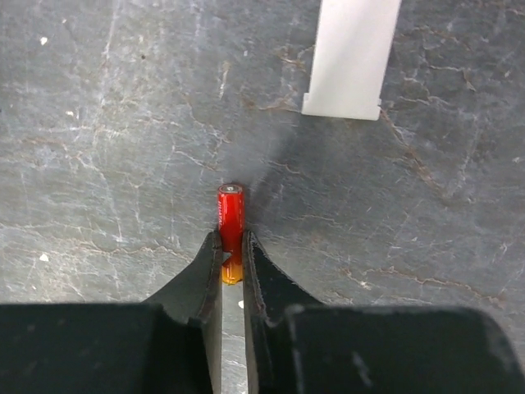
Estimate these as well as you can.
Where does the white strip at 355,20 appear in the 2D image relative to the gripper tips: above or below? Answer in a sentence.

In the 2D image, the white strip at 355,20 is above the gripper tips.

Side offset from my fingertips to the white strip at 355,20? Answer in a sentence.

Relative to the jaws, the side-to-side position of the white strip at 355,20 is 3.9 centimetres right.

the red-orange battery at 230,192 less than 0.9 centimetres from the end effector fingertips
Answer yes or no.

no

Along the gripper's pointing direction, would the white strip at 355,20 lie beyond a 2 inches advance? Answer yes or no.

no

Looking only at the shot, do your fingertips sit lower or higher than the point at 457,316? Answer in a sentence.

In the shot, the fingertips appear higher than the point at 457,316.

